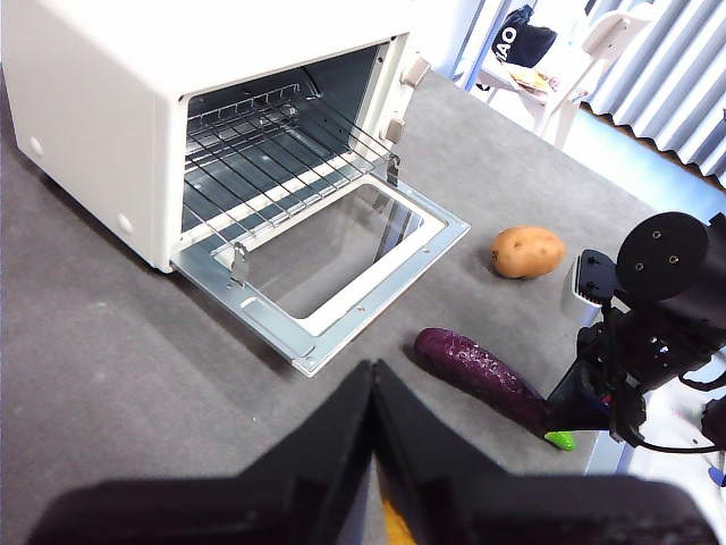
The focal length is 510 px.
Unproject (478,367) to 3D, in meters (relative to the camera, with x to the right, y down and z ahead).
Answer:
(0.097, 0.086, 0.471)

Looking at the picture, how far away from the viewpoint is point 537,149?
0.89m

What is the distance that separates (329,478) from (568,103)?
2.17 m

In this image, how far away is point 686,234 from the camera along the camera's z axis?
0.33m

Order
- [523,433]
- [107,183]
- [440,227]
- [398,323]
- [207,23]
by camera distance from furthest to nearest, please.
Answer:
[440,227]
[398,323]
[523,433]
[107,183]
[207,23]

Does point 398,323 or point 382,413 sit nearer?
point 382,413

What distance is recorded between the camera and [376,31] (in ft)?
1.57

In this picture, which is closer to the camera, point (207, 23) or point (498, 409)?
point (207, 23)

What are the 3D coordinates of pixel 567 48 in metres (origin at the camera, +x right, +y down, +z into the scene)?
(0.707, -0.811, 1.867)

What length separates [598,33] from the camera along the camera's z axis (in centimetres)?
167.3

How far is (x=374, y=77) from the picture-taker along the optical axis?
1.852ft

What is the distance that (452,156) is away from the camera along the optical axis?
2.579 feet

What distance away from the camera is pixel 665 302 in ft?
1.12

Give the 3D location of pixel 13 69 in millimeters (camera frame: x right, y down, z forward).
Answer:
(-294, -167, 422)

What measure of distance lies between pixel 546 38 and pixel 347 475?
2.17 metres

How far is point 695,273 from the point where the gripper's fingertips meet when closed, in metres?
0.29

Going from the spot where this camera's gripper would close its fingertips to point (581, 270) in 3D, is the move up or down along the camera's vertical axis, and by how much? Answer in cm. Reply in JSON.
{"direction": "up", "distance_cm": 3.2}

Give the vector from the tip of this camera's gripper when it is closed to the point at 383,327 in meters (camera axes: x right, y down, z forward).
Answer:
(0.011, 0.025, 0.395)

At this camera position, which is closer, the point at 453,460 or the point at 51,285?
the point at 453,460

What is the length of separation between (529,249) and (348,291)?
0.791 feet

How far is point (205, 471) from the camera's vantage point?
374 mm

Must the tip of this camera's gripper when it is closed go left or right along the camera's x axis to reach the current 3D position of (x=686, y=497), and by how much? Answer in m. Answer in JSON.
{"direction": "right", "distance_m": 0.032}

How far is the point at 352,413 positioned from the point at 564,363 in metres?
0.51

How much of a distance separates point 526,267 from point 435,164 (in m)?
0.23

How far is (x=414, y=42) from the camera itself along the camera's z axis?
0.55 meters

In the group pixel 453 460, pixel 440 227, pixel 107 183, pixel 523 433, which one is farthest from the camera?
pixel 440 227

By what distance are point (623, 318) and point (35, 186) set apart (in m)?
0.55
